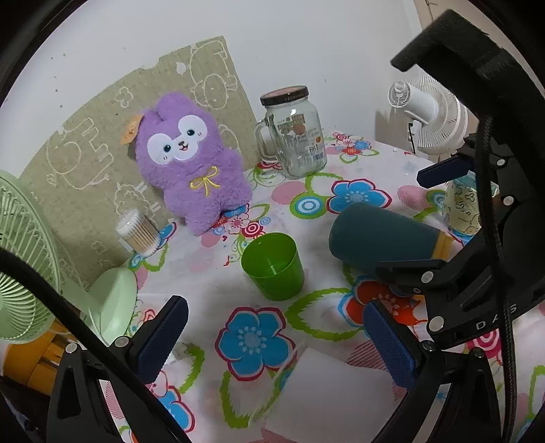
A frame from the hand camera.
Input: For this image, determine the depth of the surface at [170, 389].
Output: About 159 millimetres.
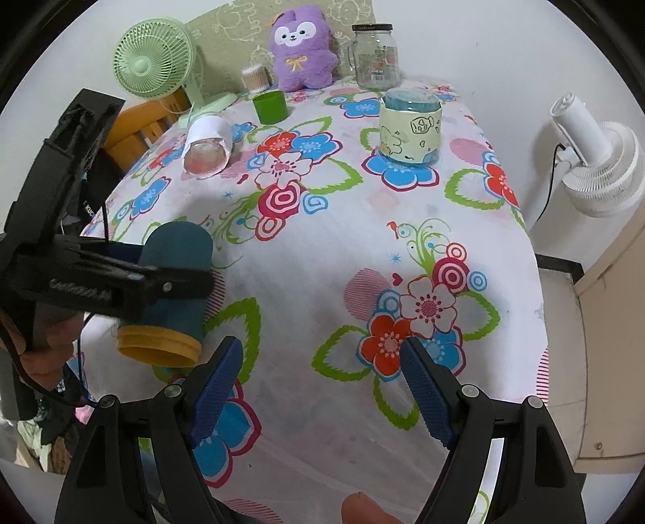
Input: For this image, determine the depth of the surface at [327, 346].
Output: About 153 millimetres.
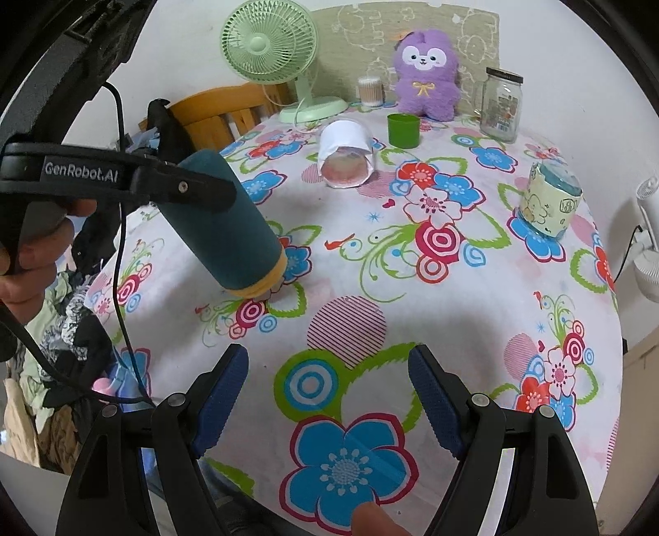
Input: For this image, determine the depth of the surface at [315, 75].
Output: About 444 millimetres.
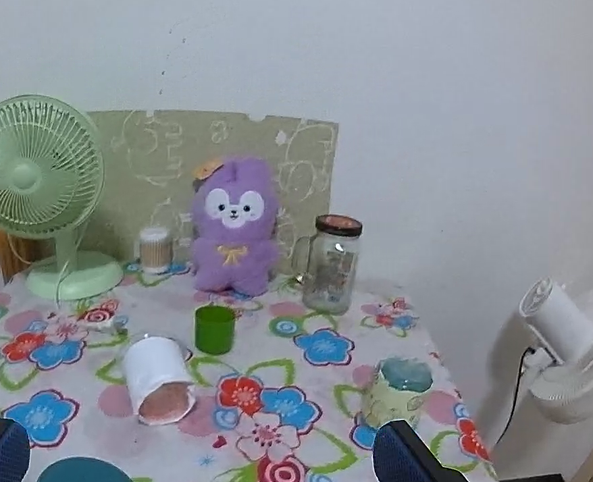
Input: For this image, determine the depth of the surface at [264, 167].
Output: About 694 millimetres.
